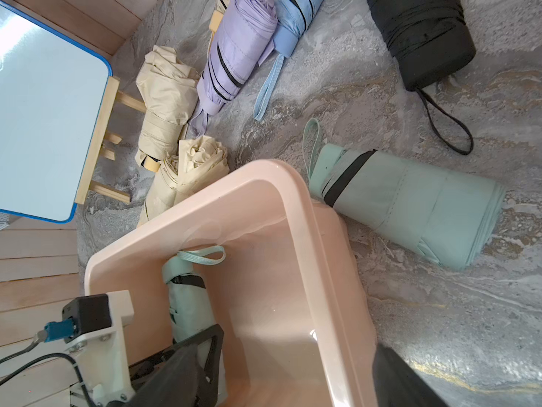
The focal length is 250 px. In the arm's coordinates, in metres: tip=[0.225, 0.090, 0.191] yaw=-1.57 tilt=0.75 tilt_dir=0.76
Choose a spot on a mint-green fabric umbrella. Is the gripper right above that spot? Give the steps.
Mint-green fabric umbrella: pixel (426, 206)
Spot straight below the gripper: (388, 283)
Gap right in the picture ≈ 0.038 m
Gap up in the picture ≈ 0.066 m
Picture right, in the arm's axes = (cos(yaw), sin(yaw)) = (cos(-1.57), sin(-1.57)) = (0.001, -1.000)
Picture up, in the arm's axes = (-sin(yaw), cos(yaw)) = (1.000, 0.001)
Move = gap right × picture right + gap up × picture up = 0.038 × (0.001, -1.000) + 0.066 × (1.000, 0.001) = (0.066, -0.038) m
Target = tip + move = (0.225, 0.090) + (0.066, -0.038) = (0.291, 0.052) m
Length of the move = √(0.066² + (-0.038)²) = 0.076 m
Lined up (within 0.02 m)? 0.076 ≥ 0.02, so no
